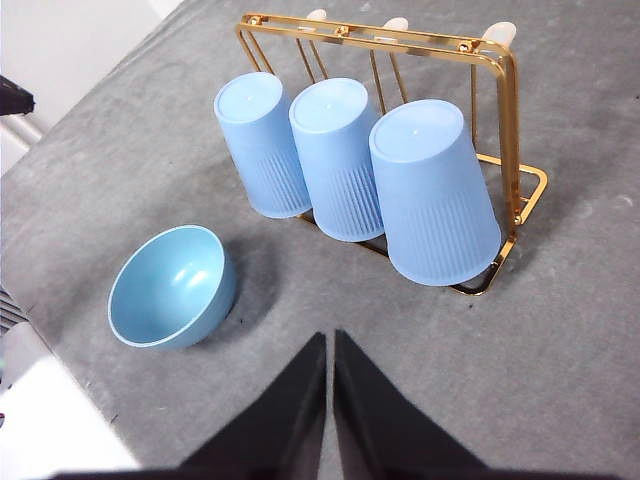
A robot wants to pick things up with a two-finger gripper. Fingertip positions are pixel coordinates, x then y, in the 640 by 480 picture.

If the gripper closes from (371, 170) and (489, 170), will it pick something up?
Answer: Yes

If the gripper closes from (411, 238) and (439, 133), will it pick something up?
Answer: No

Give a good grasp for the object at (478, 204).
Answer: [[362, 173], [499, 174]]

